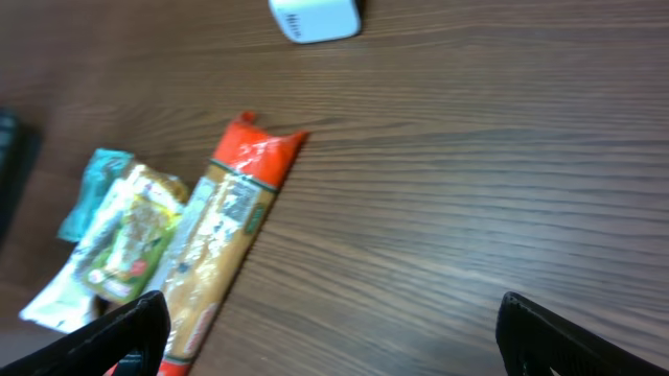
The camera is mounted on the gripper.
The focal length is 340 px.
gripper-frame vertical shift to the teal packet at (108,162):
down 78 millimeters
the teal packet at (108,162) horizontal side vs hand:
left
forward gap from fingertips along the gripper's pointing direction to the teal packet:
326 millimeters
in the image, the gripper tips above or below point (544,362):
above
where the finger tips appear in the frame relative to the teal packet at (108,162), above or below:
below
